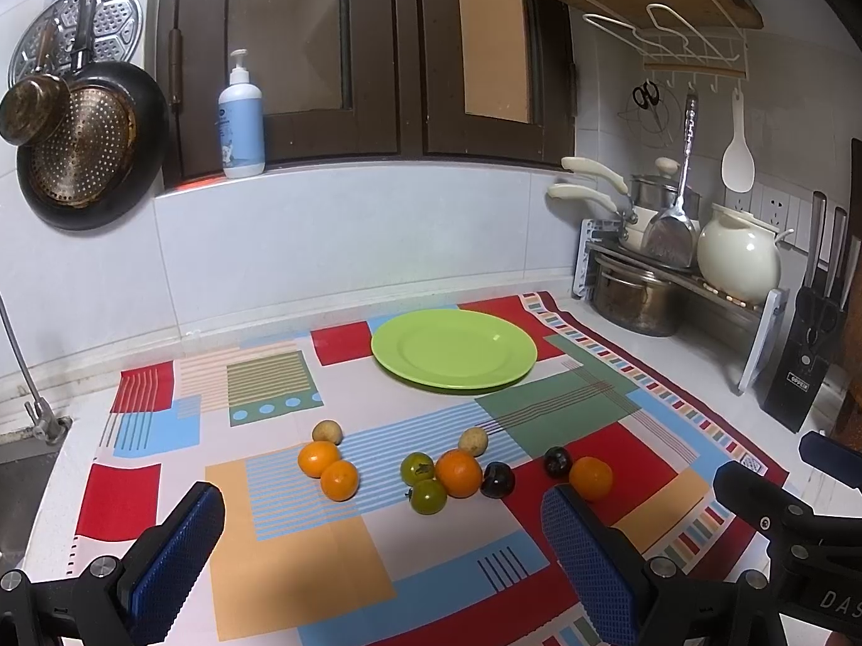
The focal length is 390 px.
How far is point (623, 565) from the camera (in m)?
0.064
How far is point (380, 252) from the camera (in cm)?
54.2
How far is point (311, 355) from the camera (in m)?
0.511
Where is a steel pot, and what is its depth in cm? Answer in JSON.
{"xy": [633, 300], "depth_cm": 54.2}
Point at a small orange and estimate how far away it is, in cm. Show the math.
Position in the image: (458, 470)
Edge pixels: (444, 485), (475, 460)
Apparent size = sqrt((475 - 444)**2 + (485 - 460)**2) = 40 px
Real size ~ 3.1 cm
Distance = focal length * real size / apparent size = 390 * 3.1 / 40 = 30.2 cm
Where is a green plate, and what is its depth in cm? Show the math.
Position in the image: (434, 348)
Edge pixels: (372, 338), (535, 360)
Apparent size = sqrt((535 - 372)**2 + (360 - 338)**2) = 164 px
Real size ~ 21.2 cm
Distance = focal length * real size / apparent size = 390 * 21.2 / 164 = 50.4 cm
